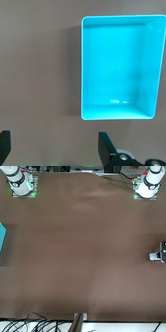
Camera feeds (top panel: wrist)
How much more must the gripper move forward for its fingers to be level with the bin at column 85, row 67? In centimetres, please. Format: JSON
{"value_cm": 40.3}
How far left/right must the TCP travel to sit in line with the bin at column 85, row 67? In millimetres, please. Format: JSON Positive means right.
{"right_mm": 89}
